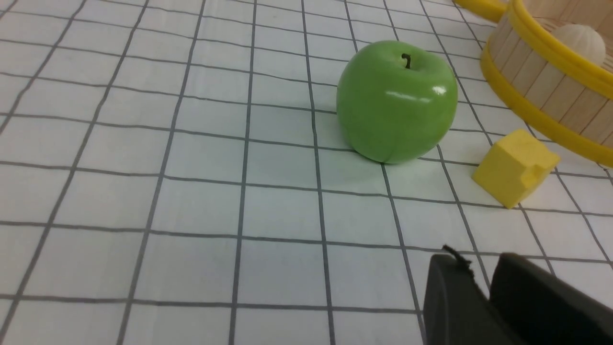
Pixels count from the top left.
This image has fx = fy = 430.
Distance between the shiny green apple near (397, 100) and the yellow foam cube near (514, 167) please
0.094 m.

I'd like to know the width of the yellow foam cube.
0.040 m.

